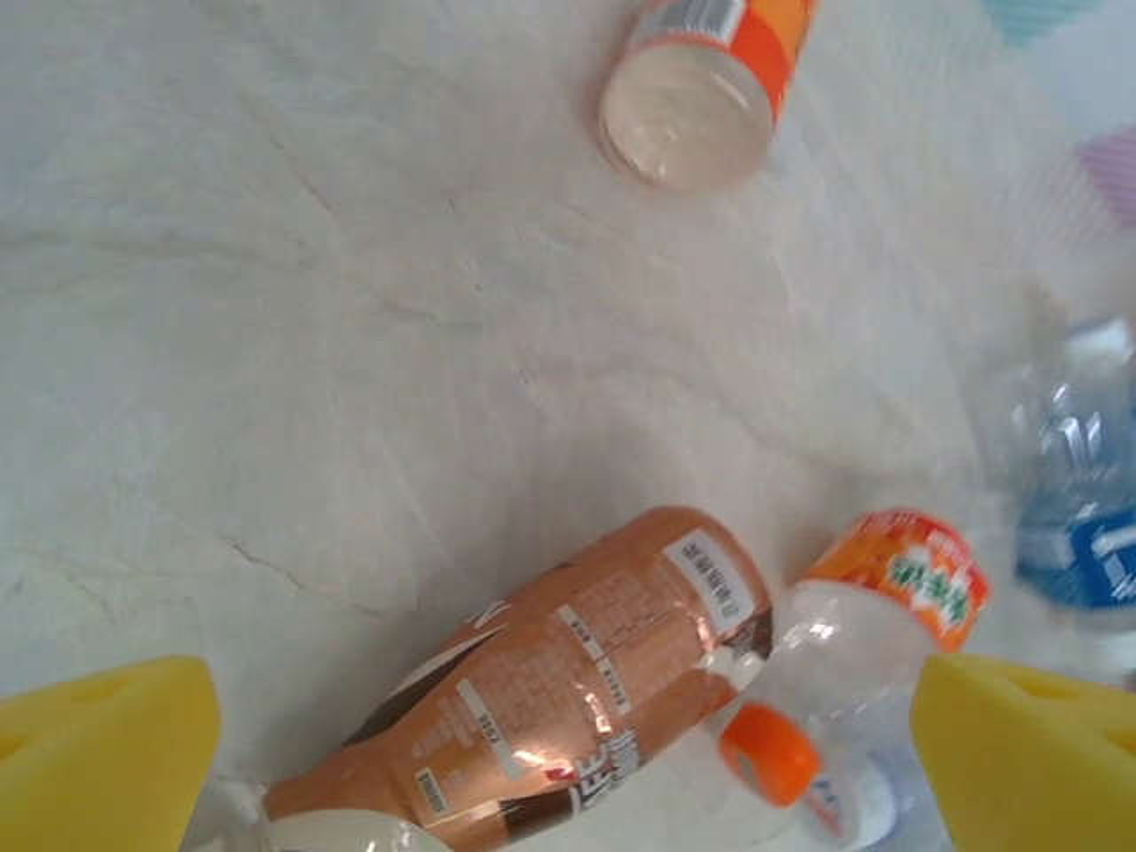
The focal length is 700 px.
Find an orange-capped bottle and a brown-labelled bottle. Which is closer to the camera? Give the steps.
Orange-capped bottle: pixel (852, 639), depth ~ 23.3 cm
Brown-labelled bottle: pixel (552, 684), depth ~ 16.6 cm
Depths: 16.6 < 23.3
Answer: brown-labelled bottle
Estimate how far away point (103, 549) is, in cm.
16.8
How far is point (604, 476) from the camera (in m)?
0.244
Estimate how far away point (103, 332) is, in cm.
17.3
